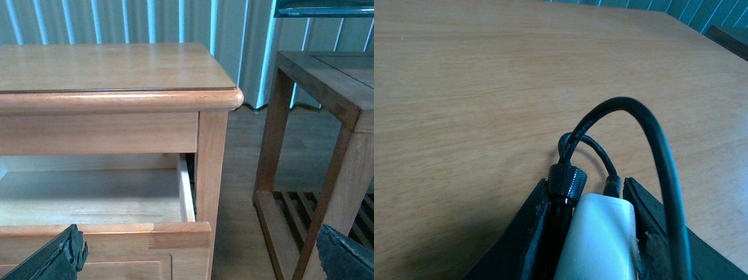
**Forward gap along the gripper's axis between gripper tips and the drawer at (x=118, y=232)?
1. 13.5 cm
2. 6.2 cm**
1

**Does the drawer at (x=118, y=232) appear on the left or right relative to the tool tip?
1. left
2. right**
1

